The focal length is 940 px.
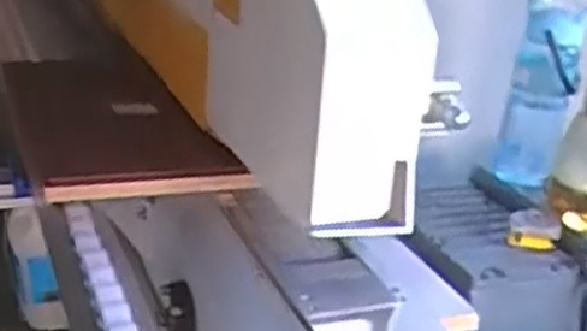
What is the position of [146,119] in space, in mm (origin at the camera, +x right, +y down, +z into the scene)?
(-218, -67, 1392)

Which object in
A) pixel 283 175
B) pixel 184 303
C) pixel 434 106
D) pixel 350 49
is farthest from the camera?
pixel 184 303

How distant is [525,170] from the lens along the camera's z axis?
4.054 feet

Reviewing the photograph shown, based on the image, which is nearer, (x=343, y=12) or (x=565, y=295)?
(x=343, y=12)

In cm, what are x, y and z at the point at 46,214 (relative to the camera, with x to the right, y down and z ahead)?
(-44.4, 8.9, 168.0)

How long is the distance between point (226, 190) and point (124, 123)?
1.105 feet

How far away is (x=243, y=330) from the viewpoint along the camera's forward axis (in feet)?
4.20

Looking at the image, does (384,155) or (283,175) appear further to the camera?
(283,175)

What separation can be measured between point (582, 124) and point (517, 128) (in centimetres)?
10.3

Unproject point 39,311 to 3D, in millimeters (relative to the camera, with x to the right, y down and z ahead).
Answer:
(-566, 324, 2070)

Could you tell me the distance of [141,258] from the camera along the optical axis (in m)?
1.50

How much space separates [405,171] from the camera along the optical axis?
96.4 centimetres

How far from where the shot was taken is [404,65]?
922 millimetres

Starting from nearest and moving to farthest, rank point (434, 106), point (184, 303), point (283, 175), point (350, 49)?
point (350, 49) → point (434, 106) → point (283, 175) → point (184, 303)

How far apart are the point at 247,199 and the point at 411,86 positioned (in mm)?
306

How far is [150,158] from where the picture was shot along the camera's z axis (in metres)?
1.45

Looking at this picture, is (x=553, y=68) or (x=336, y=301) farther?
(x=553, y=68)

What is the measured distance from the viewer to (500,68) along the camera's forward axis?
1290 mm

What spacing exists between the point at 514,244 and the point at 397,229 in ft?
0.56

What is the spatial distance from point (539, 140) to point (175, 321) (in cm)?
57.1

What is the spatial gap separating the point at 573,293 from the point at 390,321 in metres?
0.21

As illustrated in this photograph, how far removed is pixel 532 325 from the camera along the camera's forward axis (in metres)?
1.03

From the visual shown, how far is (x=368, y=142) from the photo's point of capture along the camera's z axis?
36.28 inches
